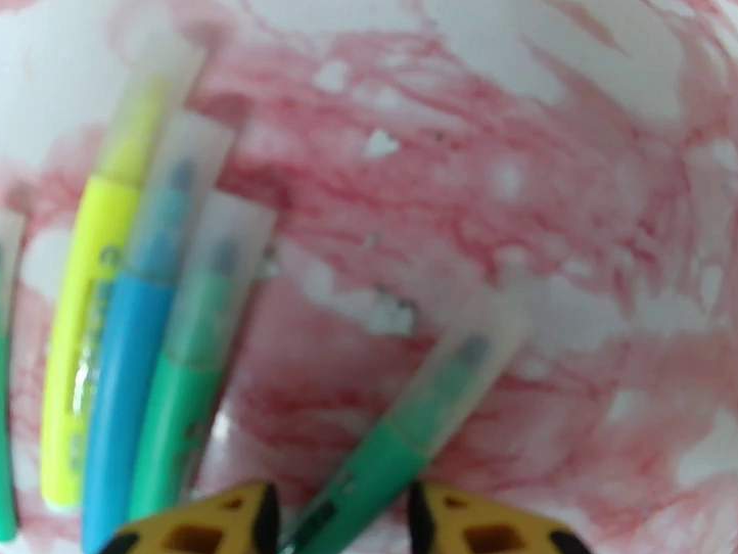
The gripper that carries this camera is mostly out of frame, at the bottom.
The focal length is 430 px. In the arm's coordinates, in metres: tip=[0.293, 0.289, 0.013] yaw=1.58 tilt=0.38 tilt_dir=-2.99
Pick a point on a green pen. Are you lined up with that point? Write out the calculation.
Green pen: at (389, 461)
Spot straight below the gripper: (356, 506)
Gap right in the image ≈ 0.006 m
Gap up in the image ≈ 0.014 m
Image right, in the arm's axes = (cos(yaw), sin(yaw)) = (cos(1.58), sin(1.58)) = (-0.009, 1.000)
Image up, in the arm's axes = (-sin(yaw), cos(yaw)) = (-1.000, -0.009)
Move = gap right · image right + gap up · image up = 0.006 · (-0.009, 1.000) + 0.014 · (-1.000, -0.009) = (-0.014, 0.006) m
Goal = tip + move = (0.293, 0.289) + (-0.014, 0.006) = (0.279, 0.295) m
Length of the move = √((-0.014)² + 0.006²) = 0.015 m
Lined up (within 0.02 m)? 0.015 < 0.02, so yes
